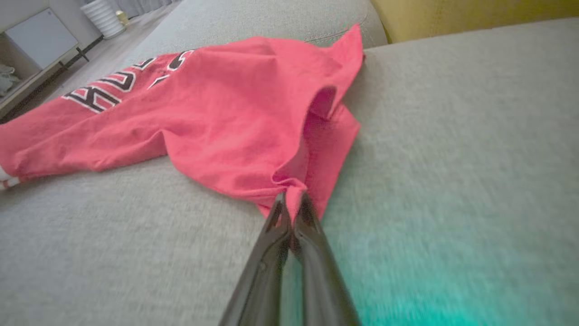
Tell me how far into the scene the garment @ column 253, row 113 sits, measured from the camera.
The garment @ column 253, row 113 is at a depth of 14.6 centimetres.

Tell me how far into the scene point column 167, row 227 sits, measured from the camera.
Point column 167, row 227 is at a depth of 11.6 centimetres.

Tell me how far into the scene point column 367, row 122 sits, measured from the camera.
Point column 367, row 122 is at a depth of 13.2 centimetres.

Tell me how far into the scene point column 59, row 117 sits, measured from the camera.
Point column 59, row 117 is at a depth of 19.0 centimetres.

